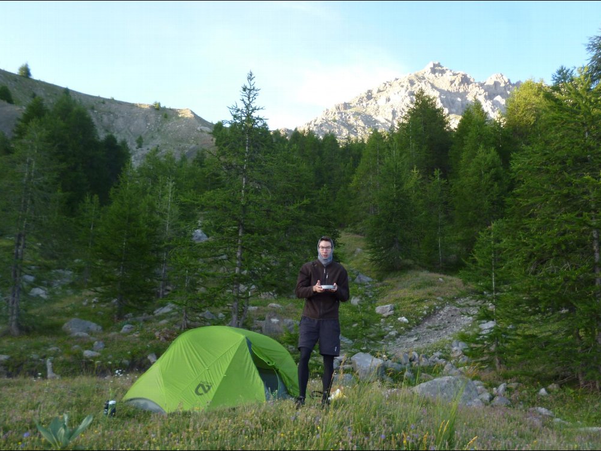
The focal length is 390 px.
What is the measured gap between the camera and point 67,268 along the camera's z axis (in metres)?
18.9

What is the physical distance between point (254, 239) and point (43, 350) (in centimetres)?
882

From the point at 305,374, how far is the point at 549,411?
231 inches

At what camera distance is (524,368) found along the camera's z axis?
1091 cm

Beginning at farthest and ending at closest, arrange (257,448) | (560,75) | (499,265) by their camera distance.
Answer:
(560,75), (499,265), (257,448)

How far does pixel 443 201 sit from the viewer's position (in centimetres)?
3122

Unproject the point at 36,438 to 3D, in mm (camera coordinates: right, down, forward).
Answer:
(-2752, 2213, 4086)

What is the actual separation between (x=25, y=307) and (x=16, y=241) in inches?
106

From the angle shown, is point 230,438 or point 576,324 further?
point 576,324

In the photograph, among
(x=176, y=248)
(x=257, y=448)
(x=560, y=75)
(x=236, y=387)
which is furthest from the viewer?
(x=560, y=75)

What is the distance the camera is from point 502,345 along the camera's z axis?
11.2 metres

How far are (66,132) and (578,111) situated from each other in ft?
134

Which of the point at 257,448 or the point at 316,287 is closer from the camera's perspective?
the point at 257,448

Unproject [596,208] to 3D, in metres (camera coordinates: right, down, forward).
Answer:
(6.92, -0.41, 9.00)

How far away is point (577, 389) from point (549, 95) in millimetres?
14251

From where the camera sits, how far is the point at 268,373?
8877mm

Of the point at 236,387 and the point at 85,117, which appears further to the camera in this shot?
the point at 85,117

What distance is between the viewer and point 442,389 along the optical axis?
27.1 ft

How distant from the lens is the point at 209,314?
66.7 feet

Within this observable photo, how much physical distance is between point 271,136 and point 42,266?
10989 mm

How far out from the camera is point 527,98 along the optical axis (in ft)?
109

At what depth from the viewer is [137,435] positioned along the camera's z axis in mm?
4316

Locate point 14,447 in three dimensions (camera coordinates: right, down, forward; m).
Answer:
(-2.82, 2.19, 3.86)
